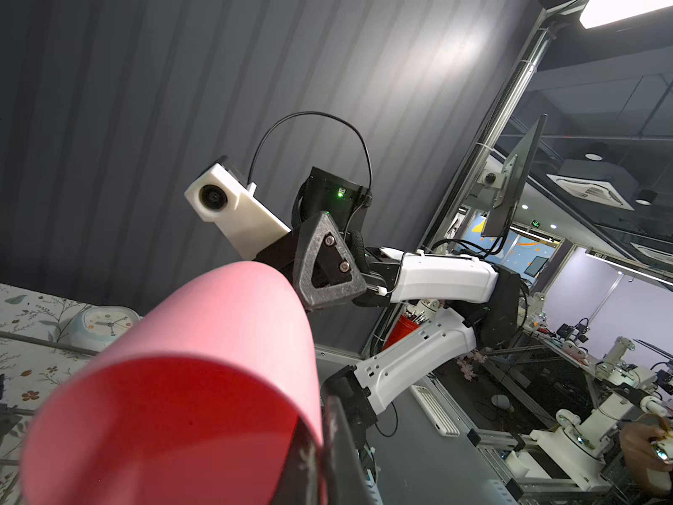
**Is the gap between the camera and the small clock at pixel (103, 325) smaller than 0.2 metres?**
No

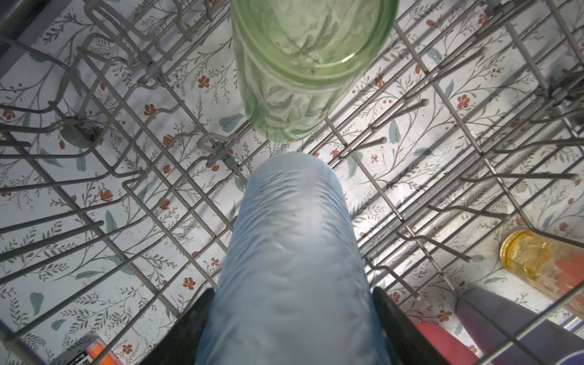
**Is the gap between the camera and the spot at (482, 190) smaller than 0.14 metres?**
No

